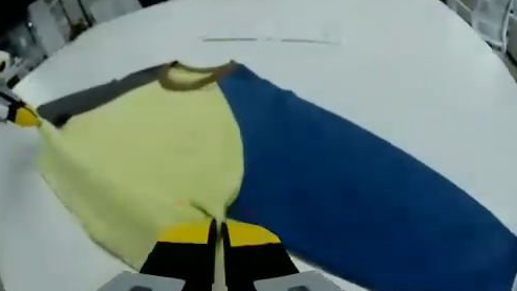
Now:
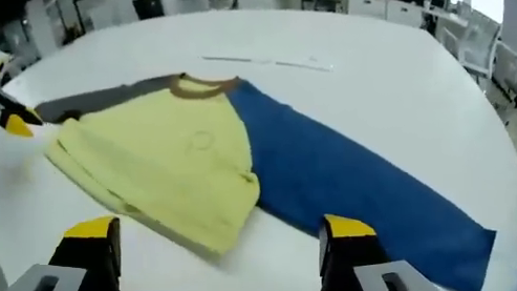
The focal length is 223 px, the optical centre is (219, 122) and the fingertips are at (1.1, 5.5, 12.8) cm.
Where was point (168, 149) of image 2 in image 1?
[151, 152]
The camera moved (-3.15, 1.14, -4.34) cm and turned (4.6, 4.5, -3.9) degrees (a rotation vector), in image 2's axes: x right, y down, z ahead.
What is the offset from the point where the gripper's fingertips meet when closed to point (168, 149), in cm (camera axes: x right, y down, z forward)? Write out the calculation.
In image 1: (151, 152)
Lens distortion: small
Corrected for the turn = (151, 152) rotated by (-4.6, -4.5, 3.9) degrees = (128, 166)
Disparity in x = 128 - 168 = -40 px
Pixels from centre = 128 - 219 = -91 px
Depth = (focal length * move right - pixels from centre * move ahead) / disparity = (223 * (-3.15) - (-91) * (-4.34)) / (-40) = (-702.45 - 394.94) / (-40) = -1097.39 / (-40) = 27.4 cm
Right of the camera: about -6.4 cm
Down from the camera: about 3.5 cm
Offset = (right, down, depth) - fingertips = (-6.4, 3.5, 27.4) - (1.1, 5.5, 12.8) = (-7.5, -2.0, 14.6) cm
If I closed now, would that point be between the fingertips? no
